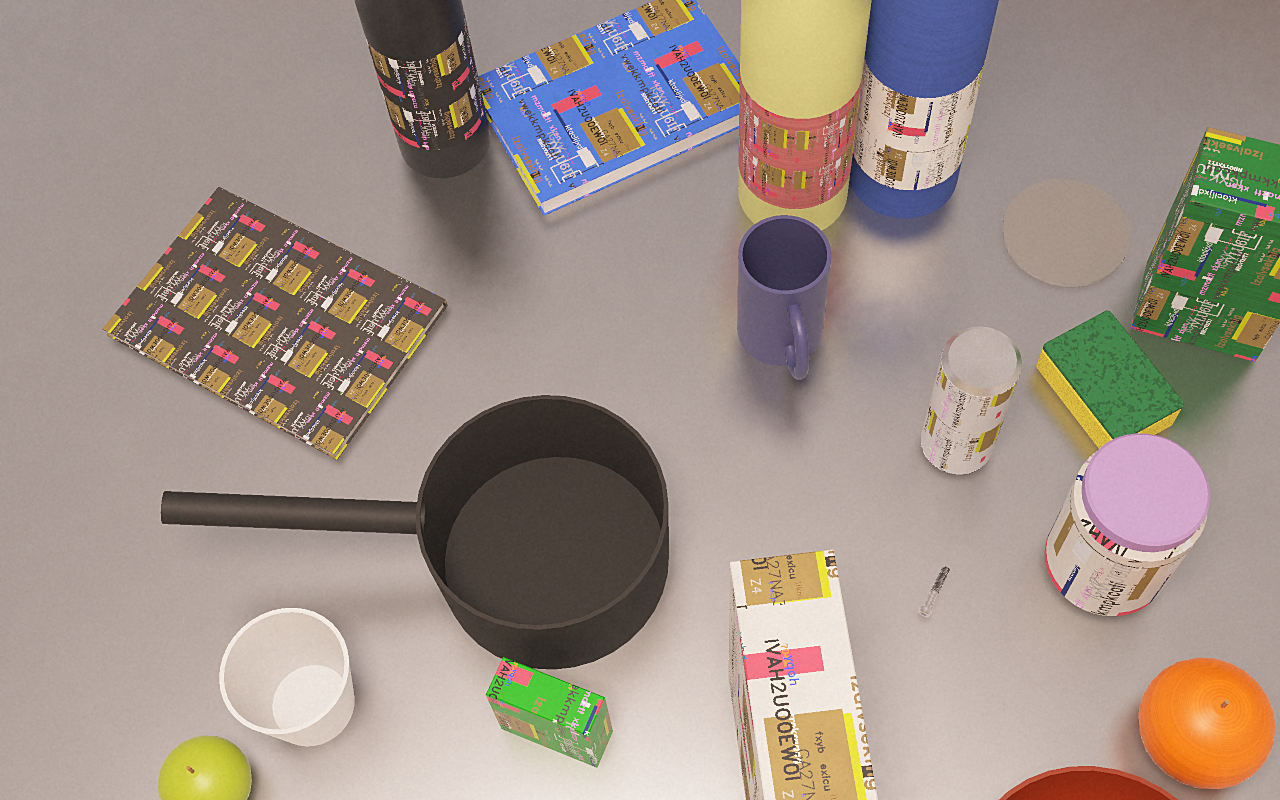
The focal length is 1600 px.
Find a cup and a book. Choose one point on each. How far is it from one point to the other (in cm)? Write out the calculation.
Cup: pixel (289, 677), depth ≈ 112.2 cm
Book: pixel (613, 100), depth ≈ 131.5 cm
Offset across the image ≈ 49.4 cm
Depth offset = 131.5 − 112.2 = 19.3 cm
Straight-line distance = √(offset across the image² + depth offset²) = √(49.4² + 19.3²) = 53.0 cm
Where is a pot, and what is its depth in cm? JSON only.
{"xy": [512, 528], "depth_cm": 116.5}
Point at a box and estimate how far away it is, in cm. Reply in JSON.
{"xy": [1219, 251], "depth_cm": 110.0}
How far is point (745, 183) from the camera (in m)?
1.246
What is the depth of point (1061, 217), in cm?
126.2
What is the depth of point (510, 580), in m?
1.147
